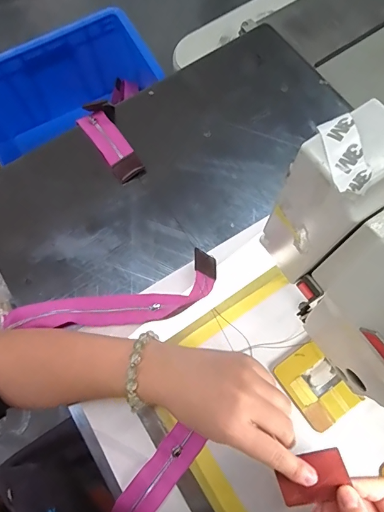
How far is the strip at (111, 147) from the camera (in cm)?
46.4
